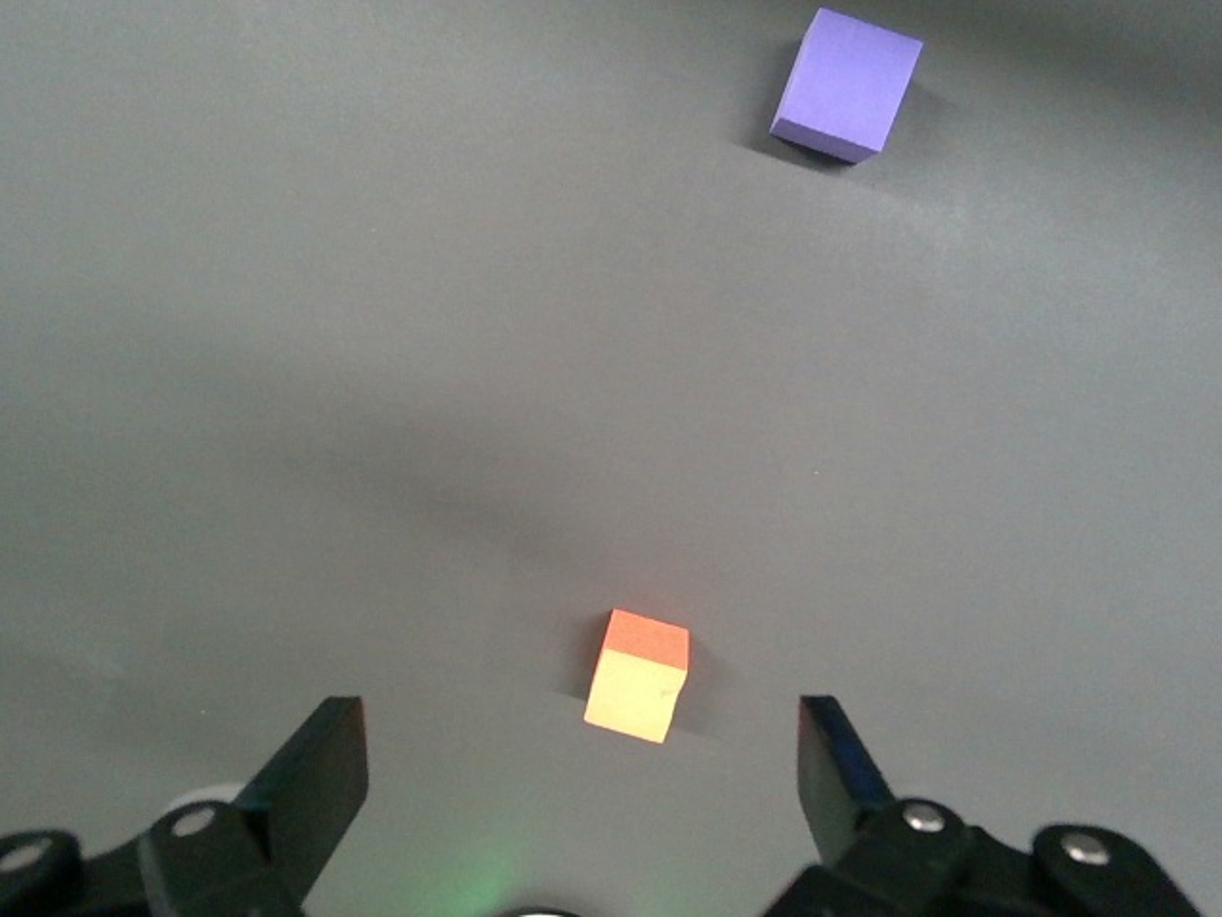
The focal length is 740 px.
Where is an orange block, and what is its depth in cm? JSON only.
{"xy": [638, 673], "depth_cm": 51.8}
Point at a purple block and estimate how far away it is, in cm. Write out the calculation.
Position in the image: (846, 83)
Endpoints: (792, 69), (900, 108)
Size in the image = √((900 - 792)² + (108 - 69)²) = 115 px
Real size ≈ 6.5 cm
Distance from the camera = focal length · real size / size in the image = 740 · 6.5 / 115 = 41.8 cm
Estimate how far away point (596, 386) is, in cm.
52.5
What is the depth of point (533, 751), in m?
0.61
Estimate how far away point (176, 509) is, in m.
0.58
